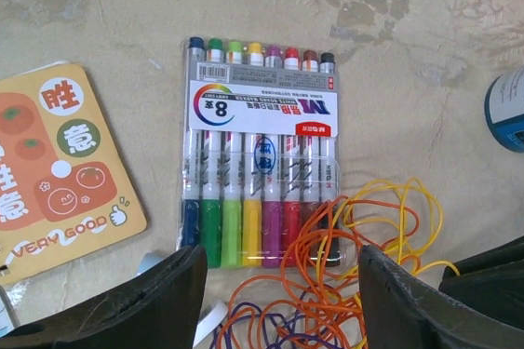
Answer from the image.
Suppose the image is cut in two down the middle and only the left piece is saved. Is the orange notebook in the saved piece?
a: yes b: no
a
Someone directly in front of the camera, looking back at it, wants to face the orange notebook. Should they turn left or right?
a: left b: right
b
